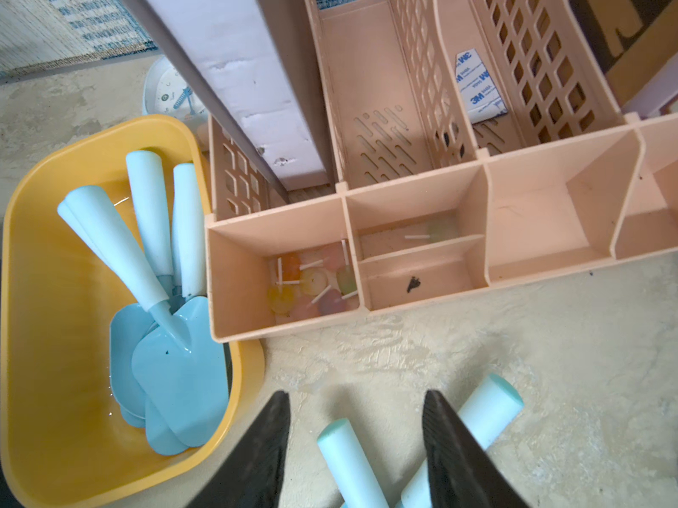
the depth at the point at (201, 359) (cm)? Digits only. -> 22.3
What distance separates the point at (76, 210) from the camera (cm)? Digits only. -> 23.7
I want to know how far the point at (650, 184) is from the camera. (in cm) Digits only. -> 21.6
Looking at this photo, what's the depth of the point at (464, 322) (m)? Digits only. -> 0.226
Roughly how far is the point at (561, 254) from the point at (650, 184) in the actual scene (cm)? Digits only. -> 11.2
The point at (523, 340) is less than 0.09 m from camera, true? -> No
